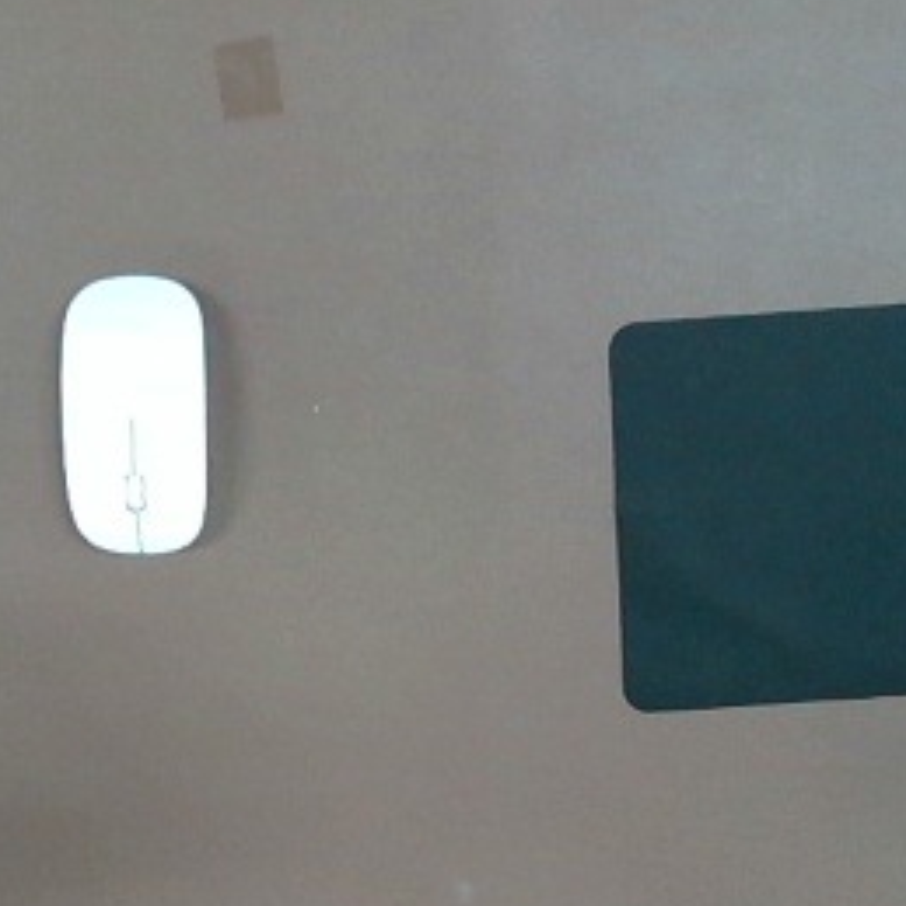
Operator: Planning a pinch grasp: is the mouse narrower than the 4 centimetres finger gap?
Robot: no
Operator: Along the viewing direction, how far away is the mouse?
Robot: 54.5 centimetres
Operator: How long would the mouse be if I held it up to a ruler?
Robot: 11.1 centimetres
